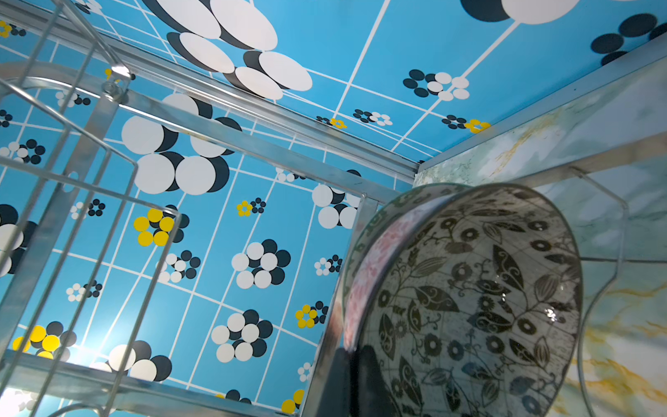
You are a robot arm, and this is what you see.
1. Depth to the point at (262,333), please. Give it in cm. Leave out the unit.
59.8
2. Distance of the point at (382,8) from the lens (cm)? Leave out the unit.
27.0
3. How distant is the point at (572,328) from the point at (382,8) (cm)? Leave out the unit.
28.4
